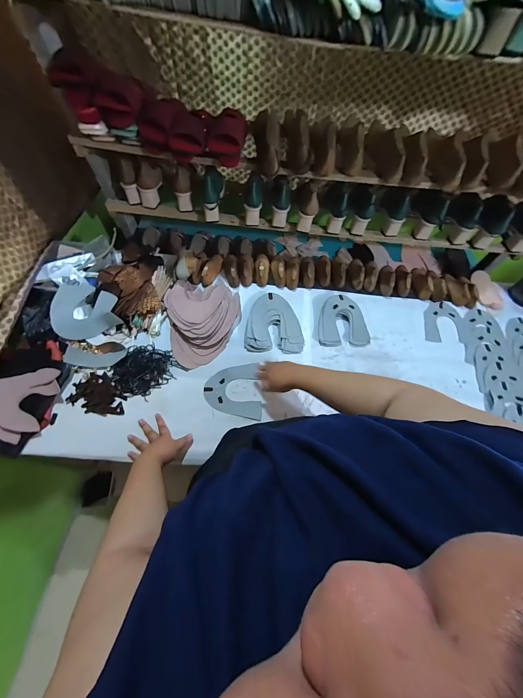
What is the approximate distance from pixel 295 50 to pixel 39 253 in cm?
97.8

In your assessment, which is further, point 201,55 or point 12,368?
point 201,55

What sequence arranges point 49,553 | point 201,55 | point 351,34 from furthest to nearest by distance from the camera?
point 49,553
point 201,55
point 351,34

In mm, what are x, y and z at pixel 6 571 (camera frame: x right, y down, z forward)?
(-946, 822, 989)

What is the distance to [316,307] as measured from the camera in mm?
882

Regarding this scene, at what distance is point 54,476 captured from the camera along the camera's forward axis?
1.155 m

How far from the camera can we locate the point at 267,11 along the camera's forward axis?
0.485 m

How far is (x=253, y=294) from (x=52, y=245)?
664mm

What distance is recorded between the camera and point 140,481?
49.2 cm

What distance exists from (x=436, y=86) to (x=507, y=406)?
0.993 m

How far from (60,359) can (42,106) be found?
30.50 inches

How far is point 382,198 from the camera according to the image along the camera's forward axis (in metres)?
0.910

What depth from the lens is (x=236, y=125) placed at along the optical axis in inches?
28.60

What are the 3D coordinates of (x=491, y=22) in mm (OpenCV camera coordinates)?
(418, -592, 485)

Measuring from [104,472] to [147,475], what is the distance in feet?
3.399

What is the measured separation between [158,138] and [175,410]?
0.723 metres

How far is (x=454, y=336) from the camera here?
88.7cm

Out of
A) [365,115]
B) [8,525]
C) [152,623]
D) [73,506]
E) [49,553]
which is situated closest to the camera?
[152,623]

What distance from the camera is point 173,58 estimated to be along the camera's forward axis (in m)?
0.815

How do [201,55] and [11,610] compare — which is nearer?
[201,55]

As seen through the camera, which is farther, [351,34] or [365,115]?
[365,115]

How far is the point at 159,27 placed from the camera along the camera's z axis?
0.758 m

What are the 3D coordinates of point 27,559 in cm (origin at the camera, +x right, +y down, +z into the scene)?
(-92.1, 82.6, 104.9)
